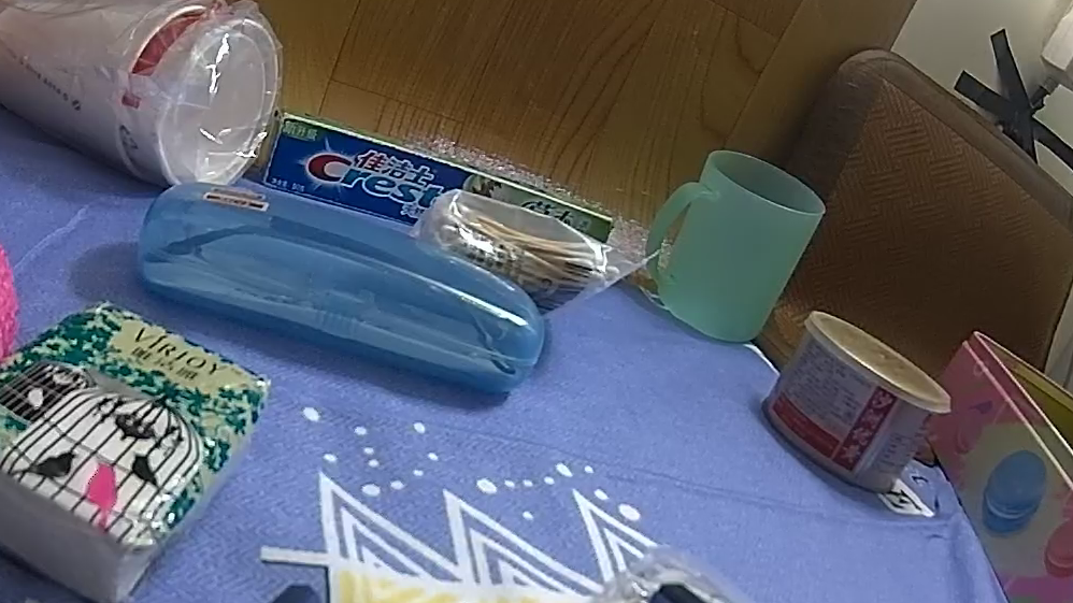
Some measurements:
> Along its longest axis, how long is the blue case at 295,266? (Unit: inches)
5.7
> farther from camera: the teal mug at 748,221 or the blue case at 295,266?
teal mug
